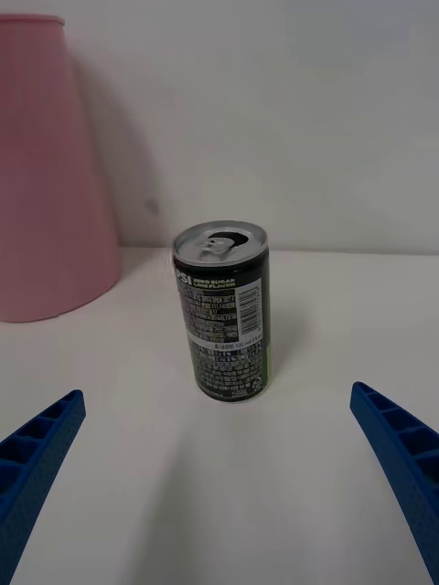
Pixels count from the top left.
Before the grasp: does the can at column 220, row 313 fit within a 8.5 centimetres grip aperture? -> Yes.
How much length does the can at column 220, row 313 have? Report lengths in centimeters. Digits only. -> 11.2
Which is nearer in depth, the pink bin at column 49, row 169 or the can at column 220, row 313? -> can
